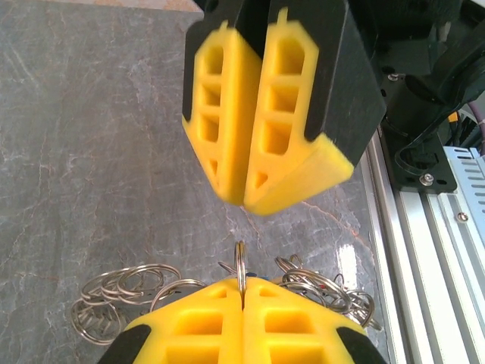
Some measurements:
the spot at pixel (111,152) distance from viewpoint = 13.7 inches
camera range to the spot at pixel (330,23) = 3.1 inches
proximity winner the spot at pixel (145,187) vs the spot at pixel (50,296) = the spot at pixel (50,296)
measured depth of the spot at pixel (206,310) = 2.8 inches
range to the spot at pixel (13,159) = 13.3 inches
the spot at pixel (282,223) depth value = 12.0 inches
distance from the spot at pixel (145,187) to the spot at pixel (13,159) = 6.4 inches
